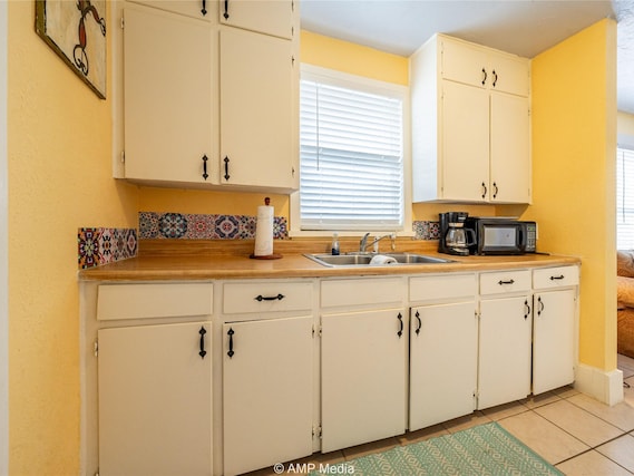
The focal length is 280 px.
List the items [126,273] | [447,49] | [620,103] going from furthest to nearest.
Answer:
[620,103] → [447,49] → [126,273]

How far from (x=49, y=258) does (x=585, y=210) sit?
2.88 metres

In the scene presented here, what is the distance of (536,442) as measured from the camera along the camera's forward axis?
1.48m

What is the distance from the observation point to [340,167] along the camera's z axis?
7.03 feet

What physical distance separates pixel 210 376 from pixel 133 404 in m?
0.30

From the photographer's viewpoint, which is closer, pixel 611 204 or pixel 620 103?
pixel 611 204

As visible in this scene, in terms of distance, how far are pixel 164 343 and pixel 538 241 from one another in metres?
2.65

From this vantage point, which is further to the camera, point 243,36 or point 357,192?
point 357,192

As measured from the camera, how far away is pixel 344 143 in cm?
215

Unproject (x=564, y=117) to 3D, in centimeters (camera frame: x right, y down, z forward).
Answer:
(179, -87, 206)

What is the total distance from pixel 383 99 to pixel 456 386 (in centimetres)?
203

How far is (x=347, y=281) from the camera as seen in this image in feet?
4.37

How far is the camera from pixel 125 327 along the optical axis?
109cm

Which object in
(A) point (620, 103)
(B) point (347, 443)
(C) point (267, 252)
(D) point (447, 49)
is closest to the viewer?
(B) point (347, 443)

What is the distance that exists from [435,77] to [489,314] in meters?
1.64

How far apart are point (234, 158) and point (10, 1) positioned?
35.2 inches

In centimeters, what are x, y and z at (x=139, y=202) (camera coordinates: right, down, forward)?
(-107, -22, 170)

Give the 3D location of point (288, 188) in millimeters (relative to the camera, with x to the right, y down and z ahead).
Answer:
(-172, -289, 1660)

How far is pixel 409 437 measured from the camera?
1501 millimetres

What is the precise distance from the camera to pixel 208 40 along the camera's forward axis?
1.46 meters

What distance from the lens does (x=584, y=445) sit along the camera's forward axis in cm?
145

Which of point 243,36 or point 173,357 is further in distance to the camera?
point 243,36

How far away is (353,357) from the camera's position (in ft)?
4.43
